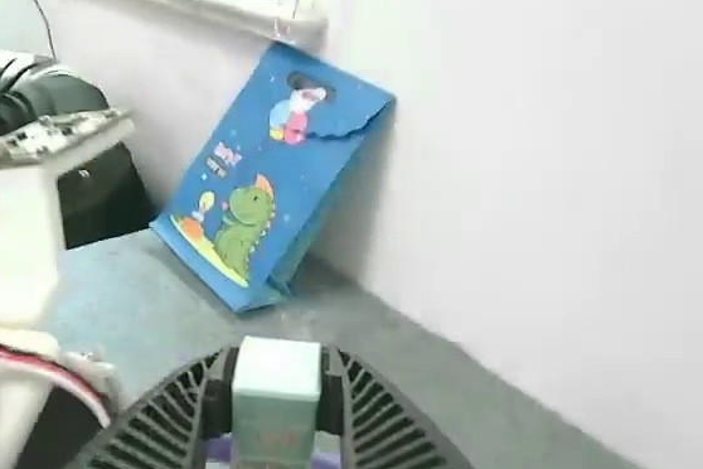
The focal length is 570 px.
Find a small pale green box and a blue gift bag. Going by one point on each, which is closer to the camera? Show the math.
Small pale green box: pixel (276, 409), depth ≈ 11.8 cm
Blue gift bag: pixel (268, 180), depth ≈ 61.1 cm
Comparison: 11.8 < 61.1
Closer to the camera: small pale green box
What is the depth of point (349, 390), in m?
0.110
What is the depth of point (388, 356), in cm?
54.6
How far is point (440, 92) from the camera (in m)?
0.526
